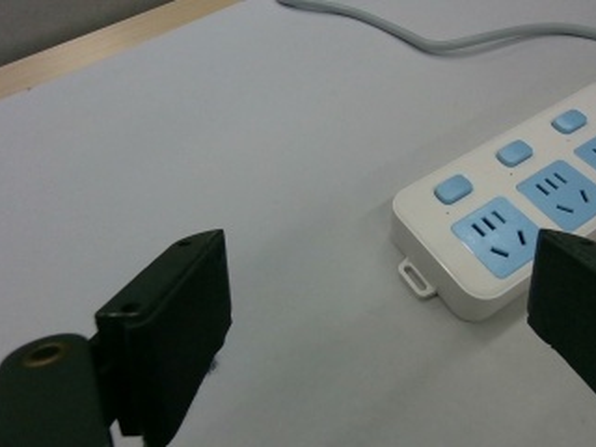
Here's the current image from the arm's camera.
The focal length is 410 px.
> If the blue button at (453, 189) is tapped gently on its right side as the camera sees it, so it shifts a bit, are the socket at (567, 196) and the blue button at (453, 189) further apart or closer together afterwards?
[1] further apart
[2] closer together
1
> Bucketing x into two bins where bin 0 is the right half, which does the light-blue button at (570, 120) fall in, column 0 or column 1?
[1] column 1
[2] column 0
2
> Panning which way, left or right, would be sensible if you want the blue button at (453, 189) centred in the shot?
[1] left
[2] right
2
> Were the photo reflected across its horizontal midline, where would the white power strip end up, right or left?
[1] left
[2] right
2
> Moving the white power strip the greatest distance sideways to touch a side border, which border, right or left, would it touch?
[1] right
[2] left
2
